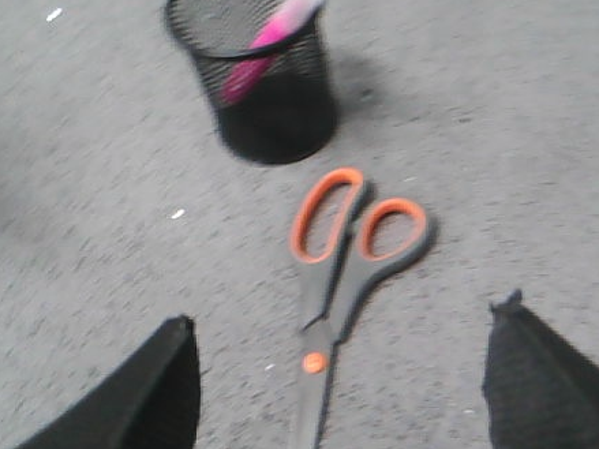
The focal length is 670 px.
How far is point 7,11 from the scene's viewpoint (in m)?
0.54

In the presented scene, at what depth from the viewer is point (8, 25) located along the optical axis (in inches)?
20.74

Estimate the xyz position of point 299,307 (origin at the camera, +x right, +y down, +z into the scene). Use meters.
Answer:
(0.000, 0.044, 0.356)

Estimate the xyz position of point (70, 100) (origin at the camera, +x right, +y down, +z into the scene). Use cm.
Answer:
(-15.7, -8.6, 46.9)

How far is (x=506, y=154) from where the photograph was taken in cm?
39.3

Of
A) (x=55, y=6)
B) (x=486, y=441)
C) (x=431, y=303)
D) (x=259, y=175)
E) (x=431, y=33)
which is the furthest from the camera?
(x=55, y=6)

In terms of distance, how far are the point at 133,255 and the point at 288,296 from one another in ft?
0.31

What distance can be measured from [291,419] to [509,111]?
23.0 cm

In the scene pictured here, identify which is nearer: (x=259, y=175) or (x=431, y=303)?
(x=431, y=303)

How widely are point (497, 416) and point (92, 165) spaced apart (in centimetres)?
36.8

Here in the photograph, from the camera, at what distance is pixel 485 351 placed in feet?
1.08

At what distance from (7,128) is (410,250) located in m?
0.29

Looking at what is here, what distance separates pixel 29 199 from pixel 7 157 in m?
0.04

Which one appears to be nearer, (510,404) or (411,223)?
(510,404)

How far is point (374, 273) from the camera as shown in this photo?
349 mm

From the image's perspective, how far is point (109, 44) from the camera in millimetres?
499

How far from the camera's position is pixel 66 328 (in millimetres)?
369

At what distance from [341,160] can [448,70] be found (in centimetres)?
10.3

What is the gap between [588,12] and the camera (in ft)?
1.48

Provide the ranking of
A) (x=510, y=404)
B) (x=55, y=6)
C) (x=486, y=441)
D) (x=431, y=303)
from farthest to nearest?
(x=55, y=6) > (x=431, y=303) > (x=486, y=441) > (x=510, y=404)

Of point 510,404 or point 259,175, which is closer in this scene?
point 510,404

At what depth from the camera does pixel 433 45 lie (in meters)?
0.46

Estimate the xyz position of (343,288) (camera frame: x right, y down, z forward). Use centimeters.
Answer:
(2.3, 3.3, 34.7)
